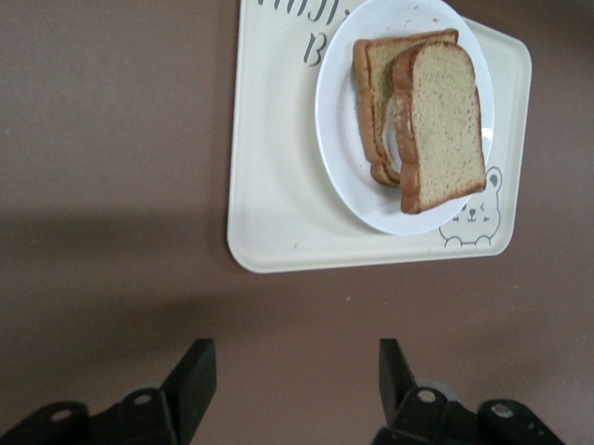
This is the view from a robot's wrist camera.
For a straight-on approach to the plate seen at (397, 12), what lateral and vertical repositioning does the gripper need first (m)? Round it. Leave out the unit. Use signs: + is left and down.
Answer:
-0.08, -0.22
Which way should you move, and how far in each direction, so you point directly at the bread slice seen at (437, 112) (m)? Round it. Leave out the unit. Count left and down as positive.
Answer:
-0.11, -0.13
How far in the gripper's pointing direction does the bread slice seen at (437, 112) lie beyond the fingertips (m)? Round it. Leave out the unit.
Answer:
0.19
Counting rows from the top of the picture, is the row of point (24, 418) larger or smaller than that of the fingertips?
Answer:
larger
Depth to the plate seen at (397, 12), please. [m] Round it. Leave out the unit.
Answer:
0.35
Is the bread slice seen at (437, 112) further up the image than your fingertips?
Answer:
yes
